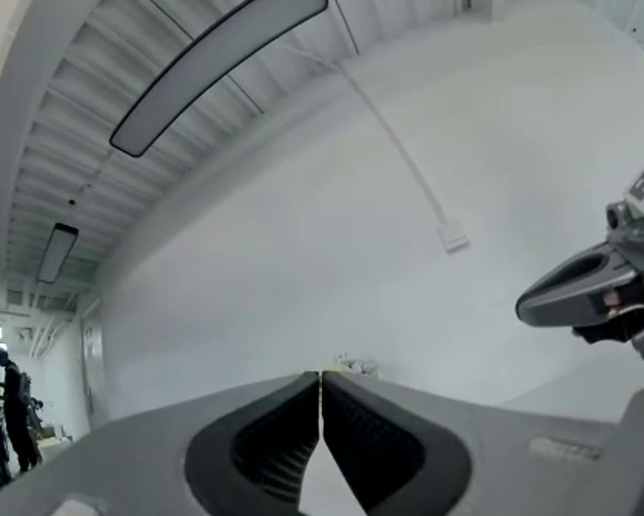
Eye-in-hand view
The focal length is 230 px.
What is the depth value of the point at <137, 160>? -> 138.7 cm
Out of the point at <238, 367> and the point at <416, 199>, which is closer in? -> The point at <416, 199>
depth of the point at <496, 123> -> 76.7 cm
What distance separates the point at <145, 213> from the camera? -> 184.6 cm
How far is the point at <429, 165> from where the picture was taken? -> 86.1 cm
What distance separates the point at <148, 127> from the camera? -> 89.7 cm
